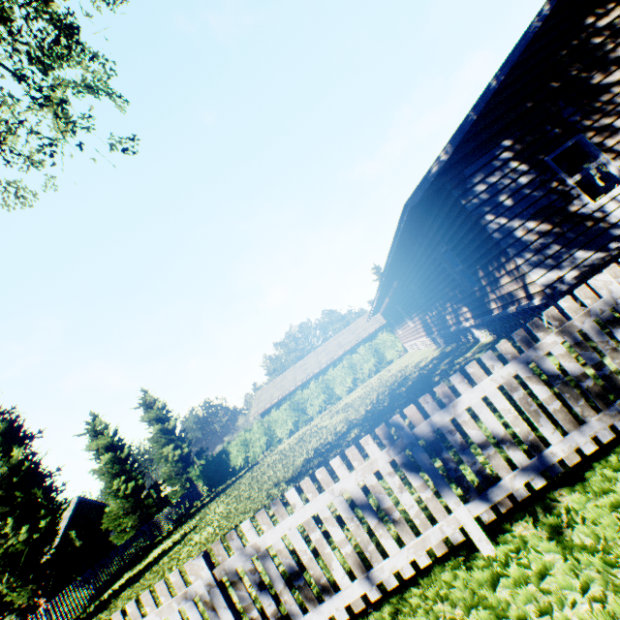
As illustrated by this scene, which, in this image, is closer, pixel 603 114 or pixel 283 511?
pixel 283 511

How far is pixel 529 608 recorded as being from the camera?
225 cm

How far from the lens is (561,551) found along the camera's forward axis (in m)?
2.38

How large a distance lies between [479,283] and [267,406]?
88.5 ft

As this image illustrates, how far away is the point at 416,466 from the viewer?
555 centimetres

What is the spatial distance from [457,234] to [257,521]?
9993 millimetres

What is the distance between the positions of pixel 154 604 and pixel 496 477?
160 inches

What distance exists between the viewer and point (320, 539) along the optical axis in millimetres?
3104

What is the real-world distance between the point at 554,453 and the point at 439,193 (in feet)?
21.9

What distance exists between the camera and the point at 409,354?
977 inches

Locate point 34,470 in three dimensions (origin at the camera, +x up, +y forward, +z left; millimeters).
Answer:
(-9051, 17500, 15559)

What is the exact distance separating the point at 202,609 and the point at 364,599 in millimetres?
4518

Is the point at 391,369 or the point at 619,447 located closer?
the point at 619,447

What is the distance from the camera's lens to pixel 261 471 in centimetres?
1873

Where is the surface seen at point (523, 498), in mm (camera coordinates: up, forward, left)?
(-1948, 3205, -2208)

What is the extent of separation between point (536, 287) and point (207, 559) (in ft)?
25.6

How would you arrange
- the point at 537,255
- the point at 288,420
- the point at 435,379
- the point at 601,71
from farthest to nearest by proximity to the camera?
1. the point at 288,420
2. the point at 435,379
3. the point at 601,71
4. the point at 537,255

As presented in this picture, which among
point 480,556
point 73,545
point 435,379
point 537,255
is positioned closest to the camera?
point 480,556

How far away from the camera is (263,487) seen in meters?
12.9

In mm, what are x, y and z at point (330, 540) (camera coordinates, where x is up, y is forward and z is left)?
(-3737, 5035, -338)

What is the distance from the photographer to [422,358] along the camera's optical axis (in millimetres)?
17266

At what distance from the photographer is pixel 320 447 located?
13.4 meters

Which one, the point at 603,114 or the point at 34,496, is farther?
the point at 34,496
